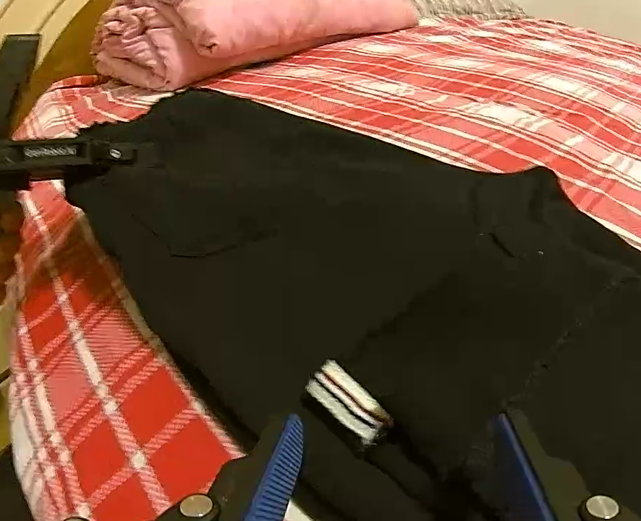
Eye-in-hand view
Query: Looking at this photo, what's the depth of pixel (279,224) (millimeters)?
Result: It's about 241 mm away.
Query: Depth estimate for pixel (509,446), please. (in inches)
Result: 3.6 in, roughly.
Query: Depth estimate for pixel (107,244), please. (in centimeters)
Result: Somewhere near 25.9 cm.
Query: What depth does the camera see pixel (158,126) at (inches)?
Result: I'd estimate 13.8 in.
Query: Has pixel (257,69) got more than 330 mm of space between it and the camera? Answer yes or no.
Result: Yes
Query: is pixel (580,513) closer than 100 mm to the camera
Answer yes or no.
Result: Yes
